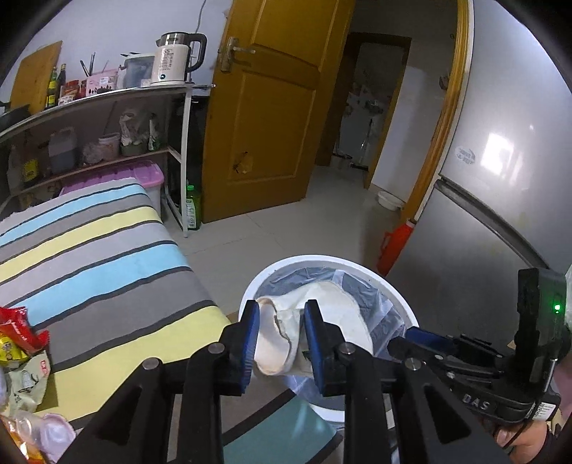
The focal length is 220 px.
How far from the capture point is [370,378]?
0.06m

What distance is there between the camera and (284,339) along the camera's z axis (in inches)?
4.26

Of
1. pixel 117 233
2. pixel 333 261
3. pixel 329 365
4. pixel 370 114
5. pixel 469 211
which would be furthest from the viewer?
pixel 370 114

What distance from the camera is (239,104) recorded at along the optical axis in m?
0.86

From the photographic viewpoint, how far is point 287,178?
1393mm

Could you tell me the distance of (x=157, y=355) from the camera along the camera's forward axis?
0.428ft

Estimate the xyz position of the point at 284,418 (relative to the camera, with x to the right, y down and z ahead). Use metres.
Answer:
(0.001, 0.114, 0.116)

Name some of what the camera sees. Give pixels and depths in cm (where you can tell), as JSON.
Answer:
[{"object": "grey fridge", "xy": [501, 213]}, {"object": "crumpled white paper bag", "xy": [332, 310], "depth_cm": 13.4}, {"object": "white bin", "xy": [321, 258], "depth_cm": 33.4}, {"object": "striped cloth table", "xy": [89, 257]}, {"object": "red container", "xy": [395, 246], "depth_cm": 96.8}, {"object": "orange door", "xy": [264, 118], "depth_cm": 99.7}]

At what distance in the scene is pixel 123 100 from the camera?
0.69m

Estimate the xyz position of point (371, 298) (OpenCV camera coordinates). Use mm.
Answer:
(141, 79, 327)

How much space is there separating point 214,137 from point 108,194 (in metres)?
0.74

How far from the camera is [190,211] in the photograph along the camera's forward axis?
3.286 feet

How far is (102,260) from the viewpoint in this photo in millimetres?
181

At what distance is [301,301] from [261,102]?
3.650ft

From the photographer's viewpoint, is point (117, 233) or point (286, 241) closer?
point (117, 233)

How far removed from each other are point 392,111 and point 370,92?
1286mm

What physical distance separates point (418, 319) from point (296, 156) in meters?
1.18

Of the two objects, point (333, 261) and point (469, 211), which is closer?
point (333, 261)
